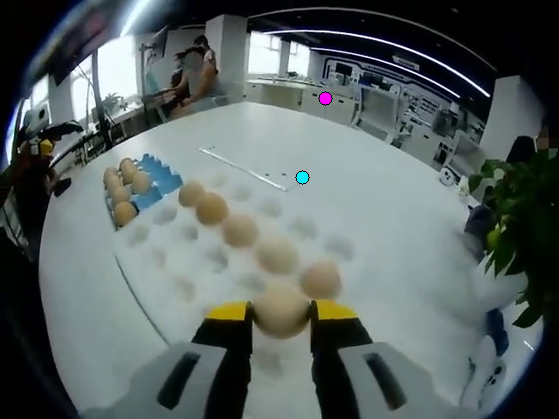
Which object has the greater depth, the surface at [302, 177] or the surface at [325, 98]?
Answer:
surface at [325, 98]
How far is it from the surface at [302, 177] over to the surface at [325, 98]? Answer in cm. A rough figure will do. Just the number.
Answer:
237
